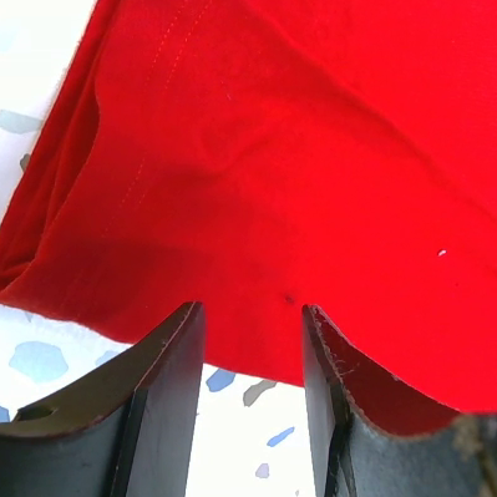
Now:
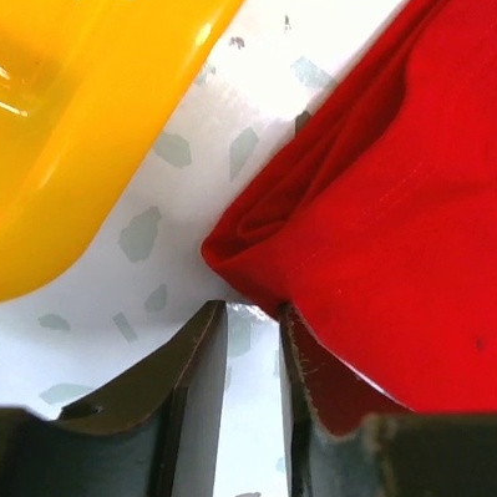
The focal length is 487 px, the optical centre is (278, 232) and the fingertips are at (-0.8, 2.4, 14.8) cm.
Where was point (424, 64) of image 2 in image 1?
[109, 85]
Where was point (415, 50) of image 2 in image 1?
[97, 76]
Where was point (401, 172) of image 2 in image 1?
[128, 178]
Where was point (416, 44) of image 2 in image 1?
[97, 71]
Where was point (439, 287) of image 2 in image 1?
[226, 262]
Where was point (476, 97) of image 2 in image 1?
[179, 98]
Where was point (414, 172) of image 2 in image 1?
[139, 175]
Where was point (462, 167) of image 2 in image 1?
[190, 159]
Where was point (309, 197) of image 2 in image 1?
[49, 223]
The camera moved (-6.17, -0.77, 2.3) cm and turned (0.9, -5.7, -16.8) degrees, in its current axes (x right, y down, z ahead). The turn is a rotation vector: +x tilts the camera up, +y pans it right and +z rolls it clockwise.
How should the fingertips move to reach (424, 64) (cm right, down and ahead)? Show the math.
In image 1: (109, 85)
Lens distortion: small
Corrected for the turn = (109, 85) rotated by (-0.9, 5.7, 16.8) degrees = (208, 62)
Shift in x = 208 - 424 = -216 px
Pixels from centre = 208 - 278 = -70 px
Depth = (focal length * move right - pixels from centre * move ahead) / shift = (487 * (-6.17) - (-70) * 2.3) / (-216) = (-3004.79 - (-161)) / (-216) = -2843.79 / (-216) = 13.2 cm
Right of the camera = (x - centre x) * depth / focal length = (424 - 278) * 13.2 / 487 = 4.0 cm
Down from the camera = (y - centre y) * depth / focal length = (64 - 232) * 13.2 / 487 = -4.6 cm
Offset = (right, down, depth) - fingertips = (4.0, -4.6, 13.2) - (-0.8, 2.4, 14.8) = (4.8, -7.0, -1.6) cm
Would closing now pinch that exact spot? no
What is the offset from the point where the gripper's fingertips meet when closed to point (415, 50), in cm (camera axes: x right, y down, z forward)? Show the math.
In image 1: (97, 76)
Lens distortion: small
Corrected for the turn = (97, 76) rotated by (-0.9, 5.7, 16.8) degrees = (200, 51)
Shift in x = 200 - 415 = -215 px
Pixels from centre = 200 - 278 = -78 px
Depth = (focal length * move right - pixels from centre * move ahead) / shift = (487 * (-6.17) - (-78) * 2.3) / (-215) = (-3004.79 - (-179.4)) / (-215) = -2825.39 / (-215) = 13.1 cm
Right of the camera = (x - centre x) * depth / focal length = (415 - 278) * 13.1 / 487 = 3.7 cm
Down from the camera = (y - centre y) * depth / focal length = (50 - 232) * 13.1 / 487 = -4.9 cm
Offset = (right, down, depth) - fingertips = (3.7, -4.9, 13.1) - (-0.8, 2.4, 14.8) = (4.5, -7.3, -1.7) cm
Would closing now pinch that exact spot? no
